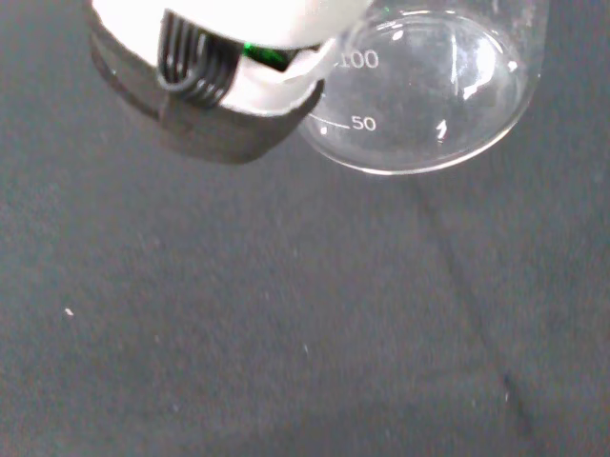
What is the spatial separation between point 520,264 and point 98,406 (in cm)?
16.0

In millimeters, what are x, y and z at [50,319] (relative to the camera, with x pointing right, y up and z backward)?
(-95, -34, -218)

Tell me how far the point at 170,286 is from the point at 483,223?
12.7 centimetres

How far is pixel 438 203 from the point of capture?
0.799 ft

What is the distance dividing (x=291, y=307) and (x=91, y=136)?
0.137 m

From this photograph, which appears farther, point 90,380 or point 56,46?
point 56,46

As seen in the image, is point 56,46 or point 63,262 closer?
point 63,262

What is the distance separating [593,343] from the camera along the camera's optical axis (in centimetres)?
20.2

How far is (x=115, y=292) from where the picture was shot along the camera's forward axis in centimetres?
22.4

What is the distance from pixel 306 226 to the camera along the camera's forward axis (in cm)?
24.0

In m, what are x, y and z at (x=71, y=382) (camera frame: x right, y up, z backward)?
(-0.082, -0.053, -0.203)

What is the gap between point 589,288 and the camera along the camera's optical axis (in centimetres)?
21.5

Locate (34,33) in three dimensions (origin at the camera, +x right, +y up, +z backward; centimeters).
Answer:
(-15.5, 11.2, -33.4)

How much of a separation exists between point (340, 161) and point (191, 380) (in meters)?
0.116

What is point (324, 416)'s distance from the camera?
0.191m

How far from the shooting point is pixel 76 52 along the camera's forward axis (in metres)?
0.321

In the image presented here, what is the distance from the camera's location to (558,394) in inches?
7.54

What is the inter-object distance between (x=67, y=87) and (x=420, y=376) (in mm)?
230

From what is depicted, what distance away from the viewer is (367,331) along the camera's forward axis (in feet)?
0.684

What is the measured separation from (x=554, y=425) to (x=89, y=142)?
22.7 cm
